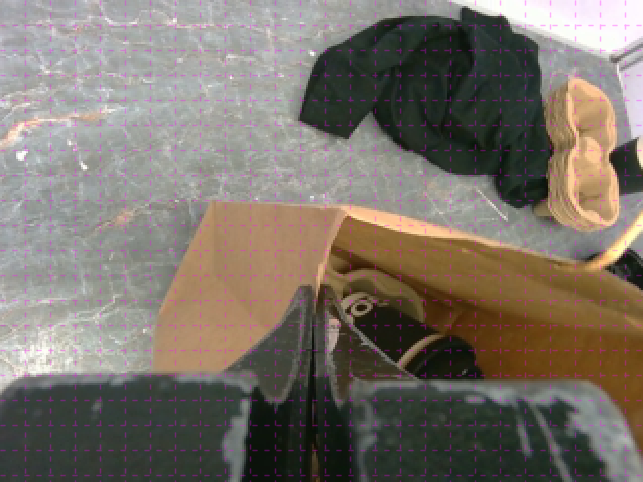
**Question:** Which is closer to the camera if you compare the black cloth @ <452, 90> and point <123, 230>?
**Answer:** point <123, 230>

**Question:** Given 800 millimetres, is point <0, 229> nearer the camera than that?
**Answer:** yes

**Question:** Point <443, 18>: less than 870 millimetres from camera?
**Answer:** yes

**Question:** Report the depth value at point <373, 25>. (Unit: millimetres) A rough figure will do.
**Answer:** 527 millimetres

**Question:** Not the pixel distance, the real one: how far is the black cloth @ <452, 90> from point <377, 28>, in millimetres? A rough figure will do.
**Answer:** 118 millimetres

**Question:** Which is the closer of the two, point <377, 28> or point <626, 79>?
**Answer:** point <377, 28>

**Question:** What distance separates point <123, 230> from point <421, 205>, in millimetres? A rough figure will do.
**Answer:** 342 millimetres

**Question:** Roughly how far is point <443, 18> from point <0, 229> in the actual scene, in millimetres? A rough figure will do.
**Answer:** 519 millimetres

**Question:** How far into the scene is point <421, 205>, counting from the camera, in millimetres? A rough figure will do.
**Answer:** 544 millimetres

